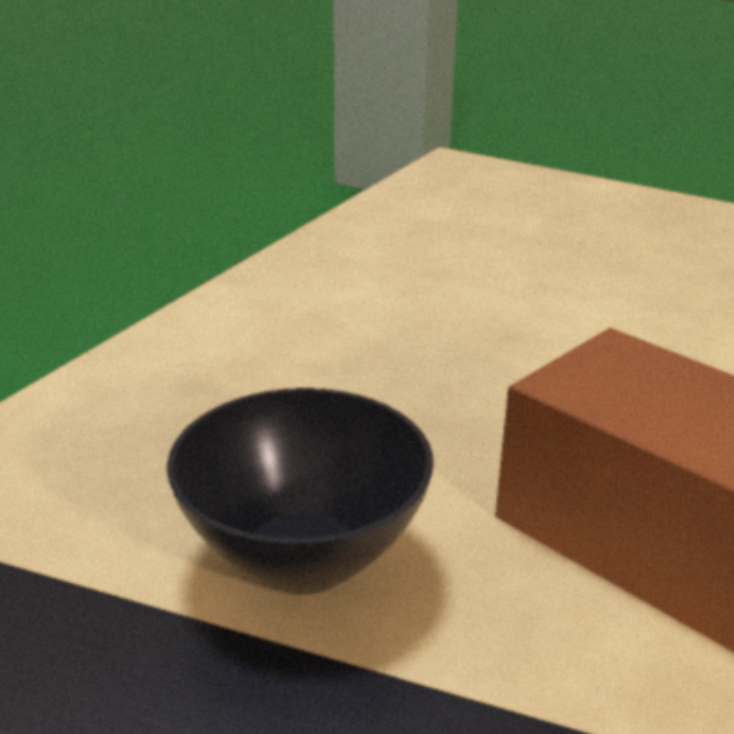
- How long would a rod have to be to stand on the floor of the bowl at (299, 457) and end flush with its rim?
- about 4.5 cm
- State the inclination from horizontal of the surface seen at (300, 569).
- about 64°
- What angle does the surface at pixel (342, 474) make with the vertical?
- about 34°
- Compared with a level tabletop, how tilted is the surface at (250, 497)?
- about 53°
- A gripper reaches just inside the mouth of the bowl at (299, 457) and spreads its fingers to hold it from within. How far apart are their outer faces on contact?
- about 9.4 cm
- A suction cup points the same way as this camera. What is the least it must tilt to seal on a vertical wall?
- about 30°
